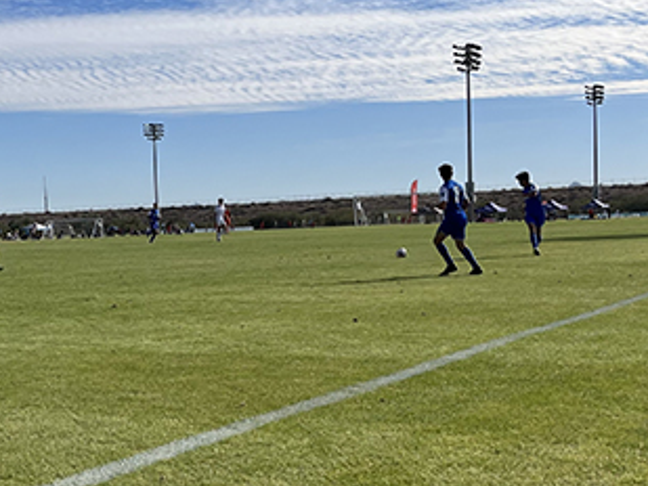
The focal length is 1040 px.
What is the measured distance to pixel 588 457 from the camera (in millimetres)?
5246

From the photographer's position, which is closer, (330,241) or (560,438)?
(560,438)

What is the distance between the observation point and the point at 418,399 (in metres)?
6.70

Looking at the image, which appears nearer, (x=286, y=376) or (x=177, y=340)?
(x=286, y=376)

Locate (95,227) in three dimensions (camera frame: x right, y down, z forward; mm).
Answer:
(-16139, -1058, 72484)

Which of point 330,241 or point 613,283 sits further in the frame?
point 330,241

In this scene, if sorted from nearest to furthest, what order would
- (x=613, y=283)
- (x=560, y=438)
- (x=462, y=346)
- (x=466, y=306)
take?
(x=560, y=438) → (x=462, y=346) → (x=466, y=306) → (x=613, y=283)

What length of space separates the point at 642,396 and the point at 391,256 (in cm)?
1849

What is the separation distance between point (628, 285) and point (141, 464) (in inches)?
450

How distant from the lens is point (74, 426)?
5953mm

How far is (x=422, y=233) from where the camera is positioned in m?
42.5

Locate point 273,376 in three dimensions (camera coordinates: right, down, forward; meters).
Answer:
(-0.38, 0.97, 7.72)

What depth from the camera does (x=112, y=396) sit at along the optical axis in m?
6.90

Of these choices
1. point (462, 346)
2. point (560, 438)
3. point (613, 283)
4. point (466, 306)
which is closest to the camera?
point (560, 438)

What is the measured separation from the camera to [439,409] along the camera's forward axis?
6367 mm

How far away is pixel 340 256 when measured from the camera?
1032 inches

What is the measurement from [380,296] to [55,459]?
932 cm

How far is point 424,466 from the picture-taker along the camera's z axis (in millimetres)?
5018

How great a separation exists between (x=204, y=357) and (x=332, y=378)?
1.56m

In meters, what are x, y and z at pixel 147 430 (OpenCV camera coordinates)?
(-0.99, 1.05, 5.82)

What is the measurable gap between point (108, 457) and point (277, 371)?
2.85 m

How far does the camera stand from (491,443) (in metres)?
5.51

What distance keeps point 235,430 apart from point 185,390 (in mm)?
1373
